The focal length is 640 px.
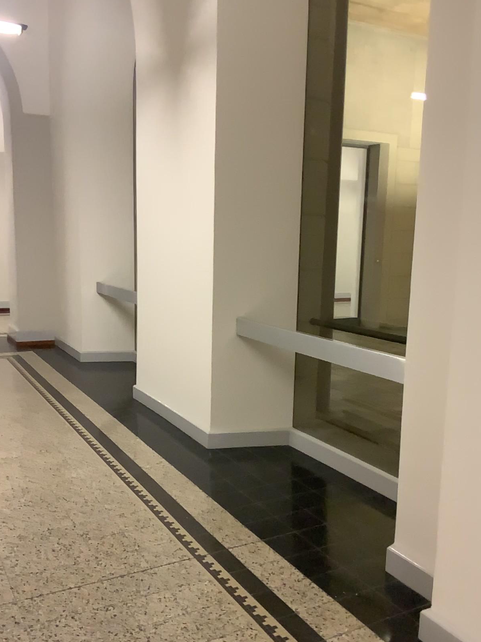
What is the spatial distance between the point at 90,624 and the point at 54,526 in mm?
928

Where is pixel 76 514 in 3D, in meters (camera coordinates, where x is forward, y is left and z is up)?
(3.45, 0.90, -1.05)

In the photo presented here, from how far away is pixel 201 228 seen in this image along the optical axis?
4.55 meters

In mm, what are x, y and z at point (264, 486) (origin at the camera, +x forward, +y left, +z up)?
(3896, -150, -1020)

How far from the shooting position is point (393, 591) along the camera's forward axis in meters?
2.73

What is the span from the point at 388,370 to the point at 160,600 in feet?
4.94

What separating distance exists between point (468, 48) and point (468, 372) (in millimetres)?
1158

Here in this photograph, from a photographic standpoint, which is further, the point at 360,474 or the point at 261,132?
the point at 261,132

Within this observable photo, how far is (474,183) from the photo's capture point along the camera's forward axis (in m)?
2.18

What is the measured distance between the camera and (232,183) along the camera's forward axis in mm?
4416

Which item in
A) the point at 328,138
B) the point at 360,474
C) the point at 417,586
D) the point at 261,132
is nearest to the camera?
the point at 417,586

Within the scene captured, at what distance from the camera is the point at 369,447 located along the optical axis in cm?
436

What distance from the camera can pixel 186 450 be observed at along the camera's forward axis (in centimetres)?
451

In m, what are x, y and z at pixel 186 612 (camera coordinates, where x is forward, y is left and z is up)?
(2.56, 0.22, -1.19)

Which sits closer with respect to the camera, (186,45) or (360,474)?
(360,474)

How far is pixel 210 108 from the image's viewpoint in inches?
172

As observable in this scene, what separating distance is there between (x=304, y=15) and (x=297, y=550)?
3420 millimetres

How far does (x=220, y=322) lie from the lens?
14.8ft

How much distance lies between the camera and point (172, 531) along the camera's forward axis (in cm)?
328

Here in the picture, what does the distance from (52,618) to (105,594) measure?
0.82ft

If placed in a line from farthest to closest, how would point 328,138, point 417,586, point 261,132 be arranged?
point 328,138 > point 261,132 > point 417,586

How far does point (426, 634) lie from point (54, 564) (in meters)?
1.65
